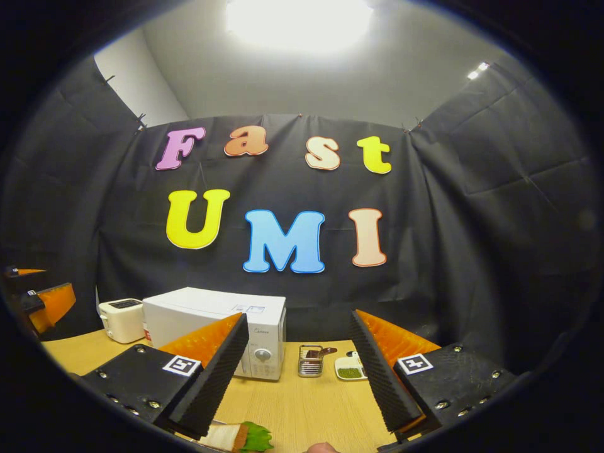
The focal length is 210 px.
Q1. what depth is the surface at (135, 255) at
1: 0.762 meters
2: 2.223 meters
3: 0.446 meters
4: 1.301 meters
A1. 1

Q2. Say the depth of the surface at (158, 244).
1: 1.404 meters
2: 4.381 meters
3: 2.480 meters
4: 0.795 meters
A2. 4

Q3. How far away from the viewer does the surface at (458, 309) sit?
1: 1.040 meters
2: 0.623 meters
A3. 2

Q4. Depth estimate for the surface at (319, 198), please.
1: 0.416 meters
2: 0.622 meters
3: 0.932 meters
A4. 3

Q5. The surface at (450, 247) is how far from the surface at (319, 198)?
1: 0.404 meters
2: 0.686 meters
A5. 2

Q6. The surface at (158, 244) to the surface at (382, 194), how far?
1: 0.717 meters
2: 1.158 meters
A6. 2

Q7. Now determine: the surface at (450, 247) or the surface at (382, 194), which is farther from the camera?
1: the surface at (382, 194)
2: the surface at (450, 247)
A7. 1

